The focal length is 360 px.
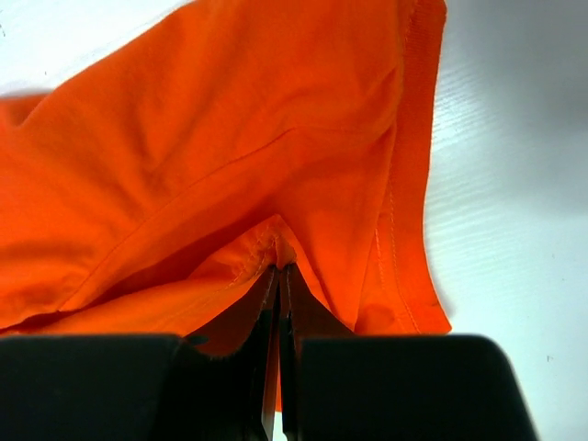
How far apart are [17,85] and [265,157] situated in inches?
4.31

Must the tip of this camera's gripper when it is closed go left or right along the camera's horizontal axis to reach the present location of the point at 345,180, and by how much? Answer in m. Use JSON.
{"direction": "right", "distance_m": 0.029}

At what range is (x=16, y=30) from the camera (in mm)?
143

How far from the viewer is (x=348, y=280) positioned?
20.1cm

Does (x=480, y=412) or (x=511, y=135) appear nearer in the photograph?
(x=480, y=412)

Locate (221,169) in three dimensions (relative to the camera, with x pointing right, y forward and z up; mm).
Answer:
(-34, 169, 25)

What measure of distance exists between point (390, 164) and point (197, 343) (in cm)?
12.9

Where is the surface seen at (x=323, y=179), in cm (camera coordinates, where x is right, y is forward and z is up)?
(1.4, 17.6, 2.1)

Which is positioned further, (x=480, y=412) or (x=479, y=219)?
(x=479, y=219)

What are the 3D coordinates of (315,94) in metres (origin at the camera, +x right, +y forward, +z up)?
(0.008, 0.152, 0.054)

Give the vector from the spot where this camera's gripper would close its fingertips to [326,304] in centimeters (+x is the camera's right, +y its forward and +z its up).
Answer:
(2.3, 6.0, -2.7)

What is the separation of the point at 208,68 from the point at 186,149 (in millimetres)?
37

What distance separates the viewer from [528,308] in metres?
0.227

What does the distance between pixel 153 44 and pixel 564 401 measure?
0.369m

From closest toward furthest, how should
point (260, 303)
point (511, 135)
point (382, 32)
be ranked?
point (260, 303) → point (382, 32) → point (511, 135)

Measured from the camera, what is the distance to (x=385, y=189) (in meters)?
0.177

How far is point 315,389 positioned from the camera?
0.030 meters

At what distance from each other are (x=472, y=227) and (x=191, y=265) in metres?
0.154

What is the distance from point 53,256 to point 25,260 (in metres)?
0.018

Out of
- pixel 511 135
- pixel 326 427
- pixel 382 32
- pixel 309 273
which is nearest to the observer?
pixel 326 427

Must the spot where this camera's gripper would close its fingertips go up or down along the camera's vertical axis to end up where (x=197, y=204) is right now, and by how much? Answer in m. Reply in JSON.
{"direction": "up", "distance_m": 0.029}

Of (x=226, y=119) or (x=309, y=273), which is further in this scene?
(x=309, y=273)

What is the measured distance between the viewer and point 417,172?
6.87 inches

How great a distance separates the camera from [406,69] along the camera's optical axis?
0.488 ft

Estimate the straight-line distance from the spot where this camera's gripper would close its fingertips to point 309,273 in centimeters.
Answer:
5.0

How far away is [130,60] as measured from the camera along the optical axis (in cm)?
14.4

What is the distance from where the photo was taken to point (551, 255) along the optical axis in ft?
0.670
